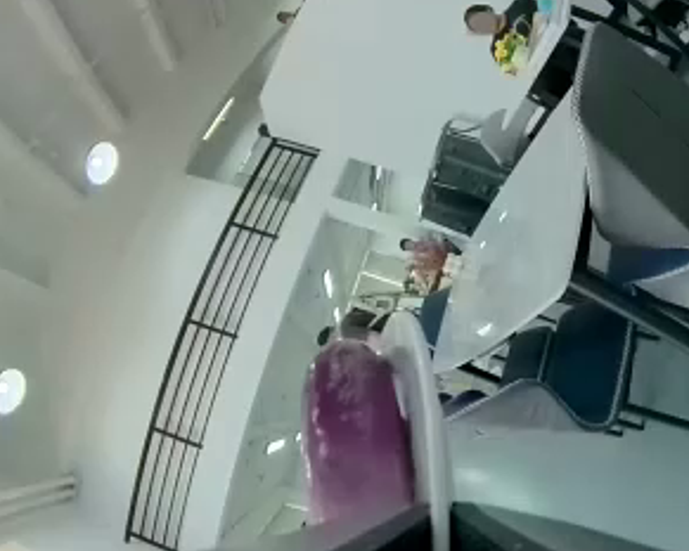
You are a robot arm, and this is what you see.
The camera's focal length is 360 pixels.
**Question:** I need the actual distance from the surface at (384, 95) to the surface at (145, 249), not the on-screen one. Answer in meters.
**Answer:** Best guess: 3.86 metres.

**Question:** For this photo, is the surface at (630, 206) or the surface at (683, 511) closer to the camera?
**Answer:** The surface at (630, 206).

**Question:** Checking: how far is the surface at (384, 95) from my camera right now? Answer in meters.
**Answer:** Close to 4.06 metres.

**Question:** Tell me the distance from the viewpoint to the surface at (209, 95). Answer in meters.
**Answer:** Its depth is about 6.10 metres.

